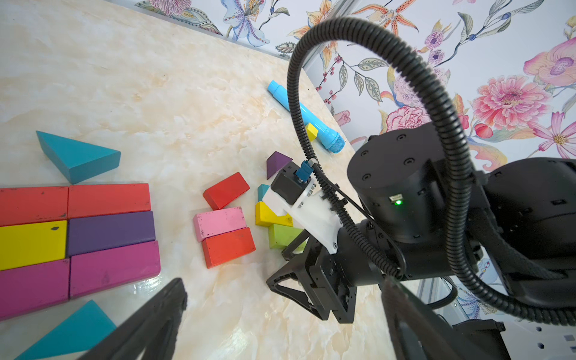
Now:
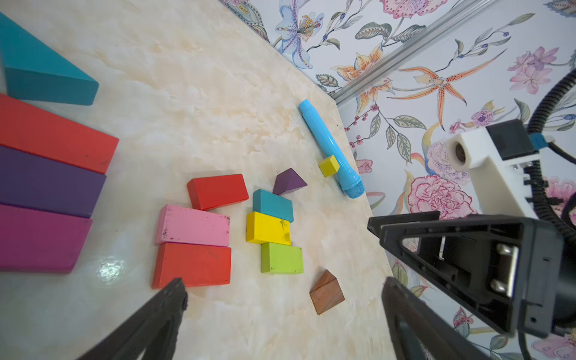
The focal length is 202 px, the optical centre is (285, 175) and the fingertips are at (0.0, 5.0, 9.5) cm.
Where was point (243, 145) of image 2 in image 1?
[232, 147]
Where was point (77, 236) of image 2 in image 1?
[153, 252]
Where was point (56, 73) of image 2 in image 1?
[95, 158]
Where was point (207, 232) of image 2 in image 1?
[229, 222]
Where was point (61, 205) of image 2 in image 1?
[137, 238]
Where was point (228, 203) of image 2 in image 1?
[237, 197]
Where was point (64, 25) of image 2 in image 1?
[72, 114]
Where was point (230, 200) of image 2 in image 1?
[237, 194]
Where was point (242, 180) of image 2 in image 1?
[240, 176]
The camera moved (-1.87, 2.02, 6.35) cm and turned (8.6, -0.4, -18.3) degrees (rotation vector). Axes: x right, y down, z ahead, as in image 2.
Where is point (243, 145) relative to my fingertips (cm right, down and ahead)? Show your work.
Same point in image 1: (232, 147)
Lens distortion: small
Without the rotation = (232, 147) rotated by (-8.6, 0.4, 18.3) degrees = (241, 162)
Shift in y = 162 - 145 = 17 px
Pixels from centre = 162 - 175 = -13 px
Depth = (focal length · move down - pixels from centre · move ahead) / shift = (202 · 2.02 - (-13) · 6.35) / 17 = (408.04 - (-82.55)) / 17 = 490.59 / 17 = 28.9 cm
Right of the camera ≈ -6.0 cm
Down from the camera ≈ -3.9 cm
Offset = (right, down, depth) - fingertips = (-6.0, -3.9, 28.9) - (0.0, 5.0, 9.5) = (-6.0, -8.9, 19.4) cm
Between the fingers? no
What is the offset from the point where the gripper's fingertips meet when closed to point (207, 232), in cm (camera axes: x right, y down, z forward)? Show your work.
Same point in image 1: (229, 222)
Lens distortion: small
Without the rotation = (229, 222) rotated by (-8.6, 0.4, 18.3) degrees = (211, 234)
Shift in x = 211 - 207 = 4 px, too small to triangulate
Depth by eye ≈ 18.2 cm
Right of the camera ≈ -7.0 cm
Down from the camera ≈ 4.8 cm
Offset = (right, down, depth) - fingertips = (-7.0, 4.8, 18.2) - (0.0, 5.0, 9.5) = (-7.0, -0.2, 8.7) cm
Between the fingers? no
